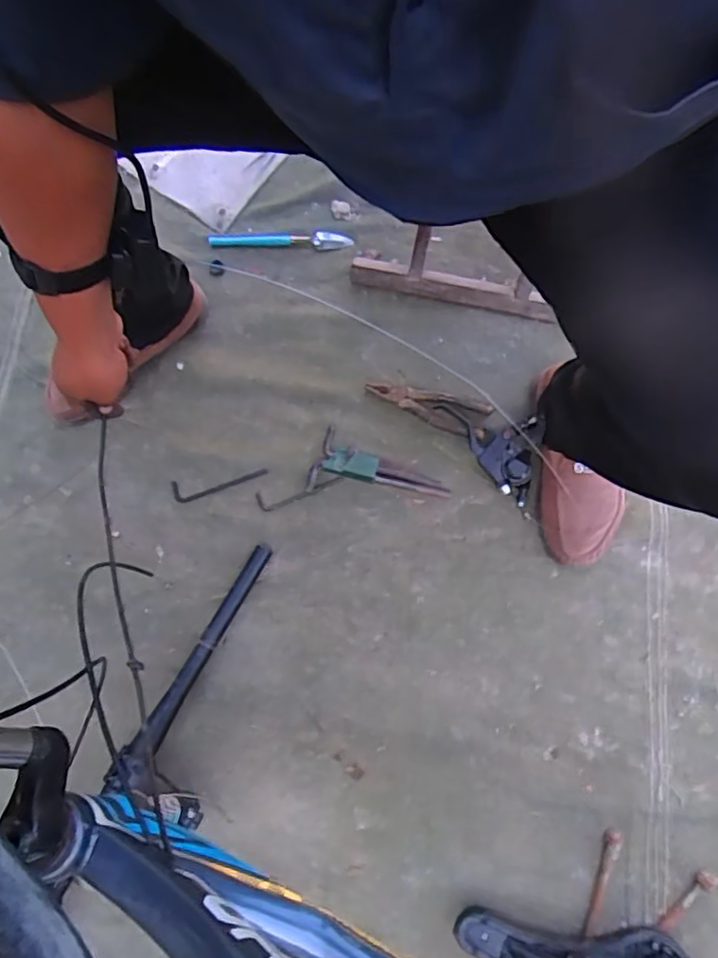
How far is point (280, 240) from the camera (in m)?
0.85
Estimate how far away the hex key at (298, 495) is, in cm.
77.4
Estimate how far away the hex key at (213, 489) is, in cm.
77.9
